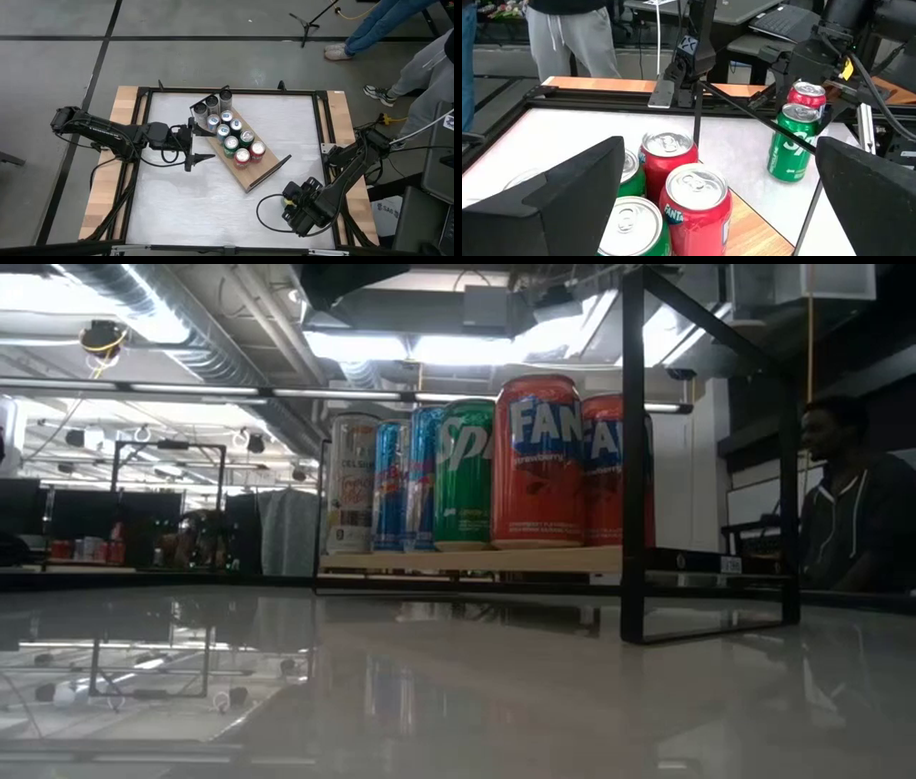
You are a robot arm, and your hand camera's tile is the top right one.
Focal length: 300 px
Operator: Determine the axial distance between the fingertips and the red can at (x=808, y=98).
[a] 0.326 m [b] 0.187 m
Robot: [a] 0.326 m
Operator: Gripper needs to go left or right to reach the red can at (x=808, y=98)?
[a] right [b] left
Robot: [a] right
